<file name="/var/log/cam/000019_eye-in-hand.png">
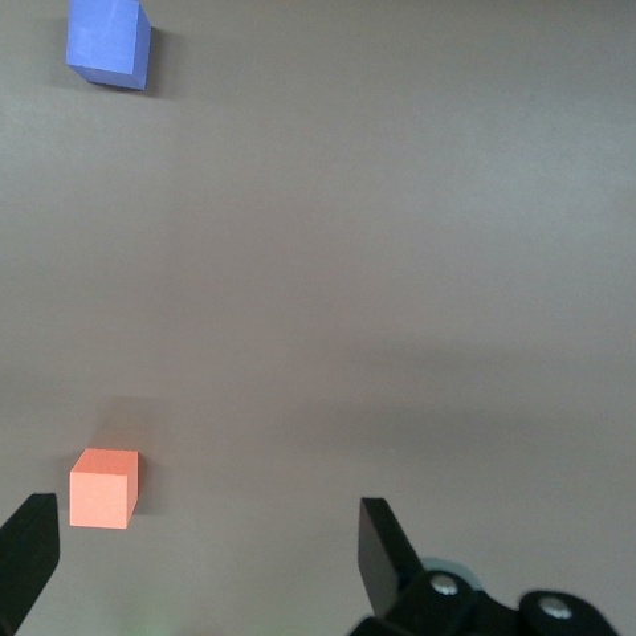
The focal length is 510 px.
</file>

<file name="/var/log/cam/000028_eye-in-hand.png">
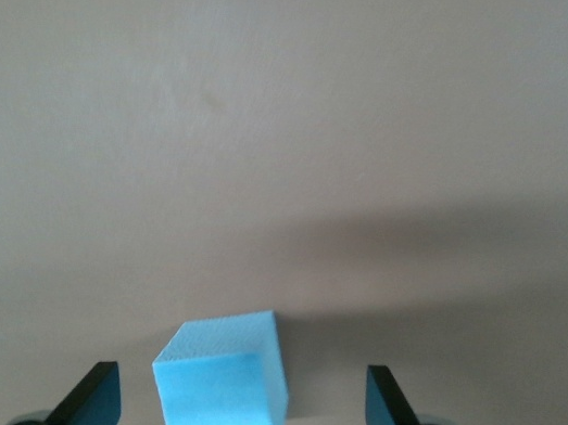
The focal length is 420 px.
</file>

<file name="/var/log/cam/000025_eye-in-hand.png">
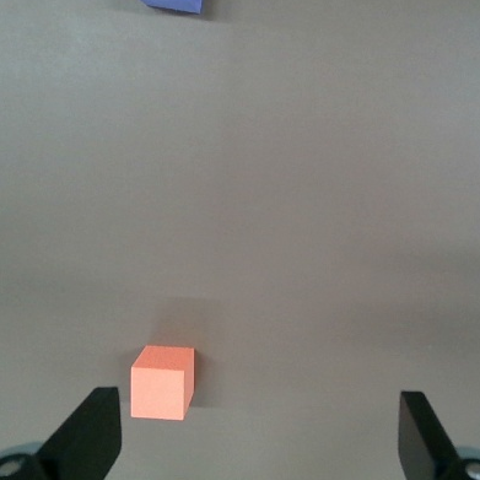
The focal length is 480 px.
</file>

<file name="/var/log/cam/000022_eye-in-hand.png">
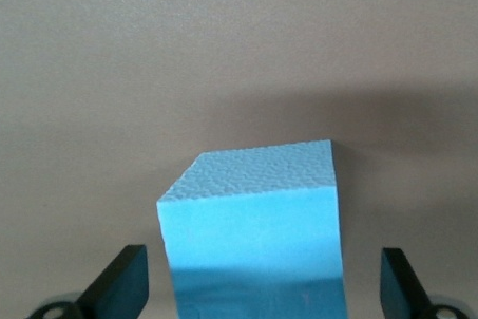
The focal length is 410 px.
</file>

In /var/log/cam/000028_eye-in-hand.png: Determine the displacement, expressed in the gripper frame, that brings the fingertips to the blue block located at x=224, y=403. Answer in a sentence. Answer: Shift 1.4 centimetres left, 3.8 centimetres down and 4.4 centimetres forward.
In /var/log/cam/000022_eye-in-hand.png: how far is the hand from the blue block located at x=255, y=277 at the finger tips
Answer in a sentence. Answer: The fingertips are 3.7 centimetres from the blue block located at x=255, y=277.
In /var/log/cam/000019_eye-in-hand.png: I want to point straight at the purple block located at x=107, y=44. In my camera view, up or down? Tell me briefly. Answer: Up, toward the purple block located at x=107, y=44.
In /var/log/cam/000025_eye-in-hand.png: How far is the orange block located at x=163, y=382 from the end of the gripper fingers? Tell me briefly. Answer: Estimated at 41.6 centimetres.
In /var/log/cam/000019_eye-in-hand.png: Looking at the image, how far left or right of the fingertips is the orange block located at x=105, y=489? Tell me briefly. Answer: 13.5 centimetres left or so.
